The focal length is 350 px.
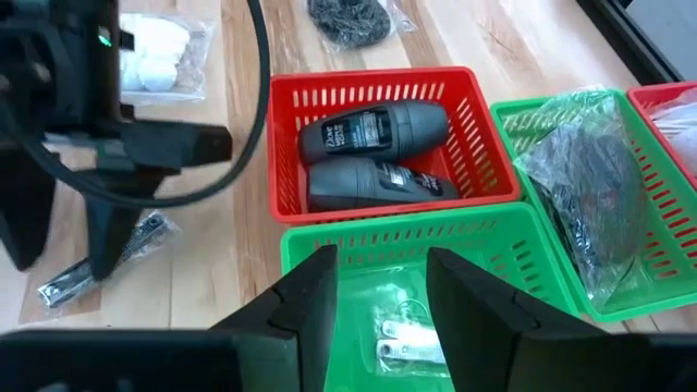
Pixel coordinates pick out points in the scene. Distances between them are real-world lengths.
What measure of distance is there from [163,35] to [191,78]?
0.049 m

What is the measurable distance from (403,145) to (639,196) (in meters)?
0.160

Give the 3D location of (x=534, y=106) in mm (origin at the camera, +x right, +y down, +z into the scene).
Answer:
(132, -66, 252)

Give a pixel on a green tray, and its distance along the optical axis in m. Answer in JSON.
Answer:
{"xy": [403, 256], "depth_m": 0.238}

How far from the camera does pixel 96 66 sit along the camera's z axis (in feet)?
0.580

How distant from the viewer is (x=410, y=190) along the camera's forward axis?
0.235 meters

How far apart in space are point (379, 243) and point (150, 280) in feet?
0.504

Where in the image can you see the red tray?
[282, 142]

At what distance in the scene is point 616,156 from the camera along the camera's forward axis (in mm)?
223

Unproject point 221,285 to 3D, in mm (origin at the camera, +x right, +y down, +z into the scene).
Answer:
(-85, 59, 235)

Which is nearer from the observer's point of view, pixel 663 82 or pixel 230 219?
pixel 230 219

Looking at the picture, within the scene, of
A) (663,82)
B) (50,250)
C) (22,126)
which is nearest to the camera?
(22,126)

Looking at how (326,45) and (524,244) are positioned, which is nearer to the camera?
(524,244)

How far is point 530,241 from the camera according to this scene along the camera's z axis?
21.1 cm

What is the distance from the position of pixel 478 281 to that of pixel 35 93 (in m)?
0.210

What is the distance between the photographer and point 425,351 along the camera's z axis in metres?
0.217

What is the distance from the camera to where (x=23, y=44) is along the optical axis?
158 mm

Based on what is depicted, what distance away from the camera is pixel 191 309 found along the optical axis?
8.93 inches

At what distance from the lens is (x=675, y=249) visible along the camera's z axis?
0.239m
